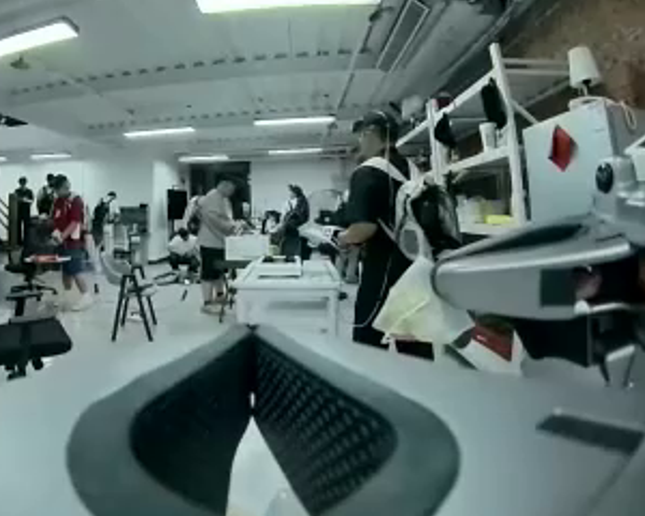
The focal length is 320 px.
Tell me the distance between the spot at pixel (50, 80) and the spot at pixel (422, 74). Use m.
They're about 4.60m apart.
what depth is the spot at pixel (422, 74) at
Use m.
About 3.17m from the camera.
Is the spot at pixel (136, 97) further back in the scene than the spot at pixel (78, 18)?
yes
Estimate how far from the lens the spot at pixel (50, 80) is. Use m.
Depth: 2.72m.
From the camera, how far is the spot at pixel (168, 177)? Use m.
The depth is 4.47m.
